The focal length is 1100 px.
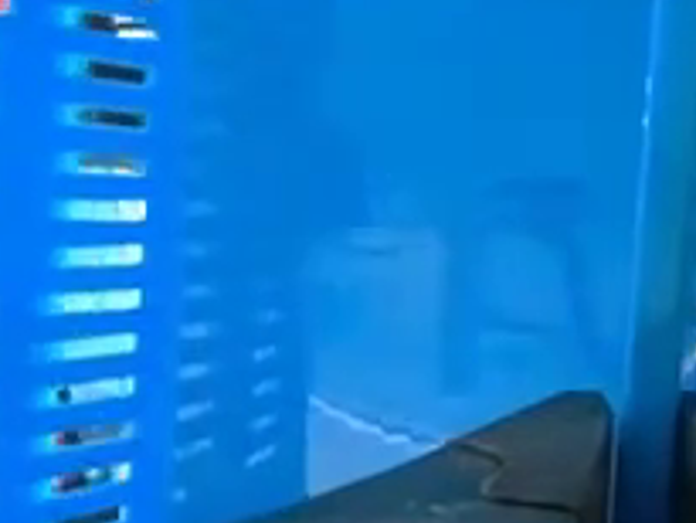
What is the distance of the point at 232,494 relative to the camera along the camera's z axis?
0.658 feet

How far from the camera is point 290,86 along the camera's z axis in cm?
19.0

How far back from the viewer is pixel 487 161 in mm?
173

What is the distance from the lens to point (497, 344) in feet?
0.576

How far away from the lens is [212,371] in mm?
200

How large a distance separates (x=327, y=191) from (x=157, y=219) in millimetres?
31

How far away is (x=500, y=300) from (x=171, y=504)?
7.1 centimetres

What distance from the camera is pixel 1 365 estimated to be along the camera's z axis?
0.602 feet

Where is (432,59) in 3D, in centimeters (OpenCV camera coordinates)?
(1.4, -3.2, 17.7)

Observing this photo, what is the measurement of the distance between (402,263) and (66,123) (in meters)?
0.059

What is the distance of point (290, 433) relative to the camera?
19.8 centimetres

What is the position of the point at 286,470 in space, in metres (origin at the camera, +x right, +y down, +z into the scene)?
(-0.010, 0.037, 0.198)

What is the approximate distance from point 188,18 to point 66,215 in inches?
1.58

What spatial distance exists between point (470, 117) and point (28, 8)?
72 millimetres

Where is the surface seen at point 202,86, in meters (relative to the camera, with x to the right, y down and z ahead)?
(-0.024, -0.030, 0.198)

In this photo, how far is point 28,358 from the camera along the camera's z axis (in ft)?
0.611

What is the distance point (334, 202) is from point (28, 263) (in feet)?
0.161

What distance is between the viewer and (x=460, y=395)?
7.16 inches
